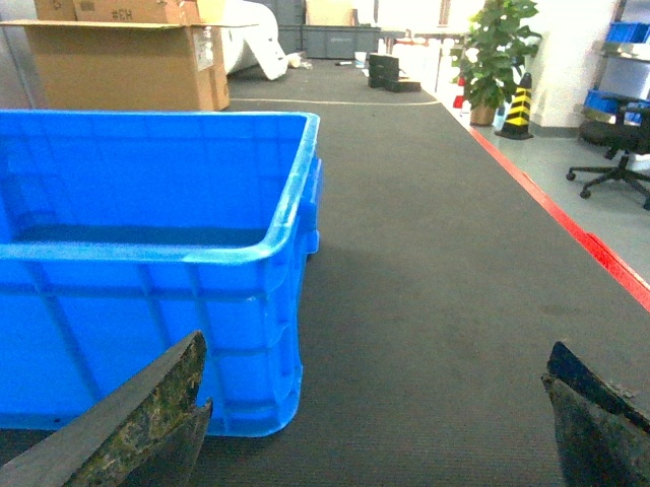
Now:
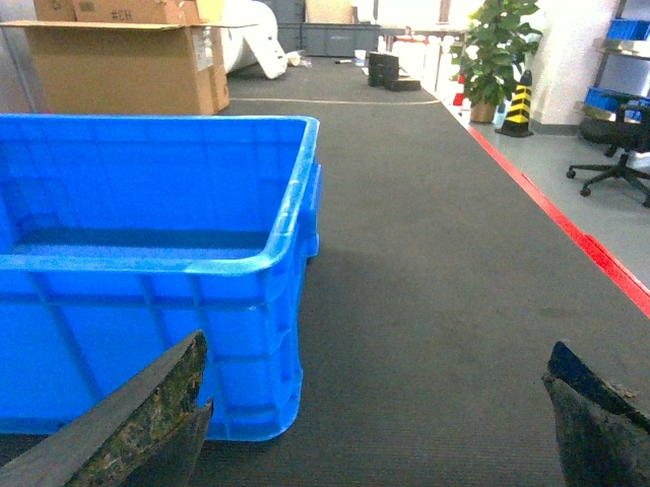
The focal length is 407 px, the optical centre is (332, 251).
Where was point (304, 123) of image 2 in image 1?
[304, 119]
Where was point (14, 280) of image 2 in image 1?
[10, 270]
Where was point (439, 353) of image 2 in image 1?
[440, 349]
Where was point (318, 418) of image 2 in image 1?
[318, 414]
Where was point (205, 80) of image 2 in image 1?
[206, 80]
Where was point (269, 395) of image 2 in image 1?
[269, 389]
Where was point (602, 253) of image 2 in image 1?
[604, 250]
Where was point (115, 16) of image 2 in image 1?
[115, 16]
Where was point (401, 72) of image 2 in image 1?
[401, 74]
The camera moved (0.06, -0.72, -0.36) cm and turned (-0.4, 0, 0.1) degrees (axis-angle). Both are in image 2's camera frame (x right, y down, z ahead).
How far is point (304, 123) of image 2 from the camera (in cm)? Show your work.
Match in image 1: (304, 119)
Lens distortion: small
Without the rotation = (304, 119) rotated by (0.4, 0, -0.1) degrees = (304, 116)
Disparity in y = 116 - 123 = -7 px, too small to triangulate
Depth by eye ≈ 48.7 cm
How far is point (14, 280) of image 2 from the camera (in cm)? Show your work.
Match in image 1: (10, 270)
Lens distortion: small
Without the rotation = (10, 270) rotated by (0.4, 0, -0.1) degrees = (10, 268)
Disparity in y = 268 - 280 = -12 px
Pixels from centre = 268 - 251 = 17 px
Depth = (focal length * move down - pixels from centre * move ahead) / disparity = (407 * (-0.72) - 17 * (-0.36)) / (-12) = (-293.04 - (-6.12)) / (-12) = -286.92 / (-12) = 23.9 cm
